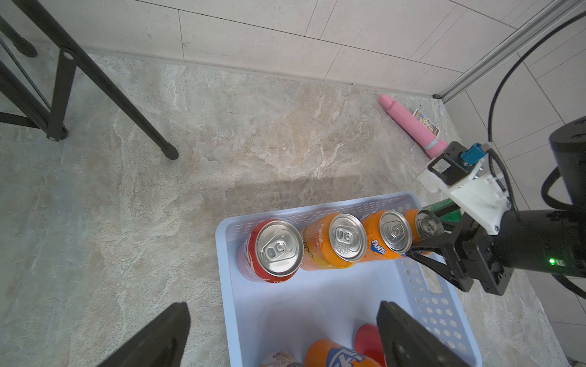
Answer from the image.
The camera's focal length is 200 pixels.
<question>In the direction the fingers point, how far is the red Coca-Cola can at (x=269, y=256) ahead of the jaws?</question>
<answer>I'd say 3.7 in.</answer>
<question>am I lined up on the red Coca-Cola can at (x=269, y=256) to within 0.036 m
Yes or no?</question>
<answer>No</answer>
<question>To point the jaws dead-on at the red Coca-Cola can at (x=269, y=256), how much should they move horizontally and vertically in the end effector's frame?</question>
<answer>Move 0.6 in left and 2.3 in down.</answer>
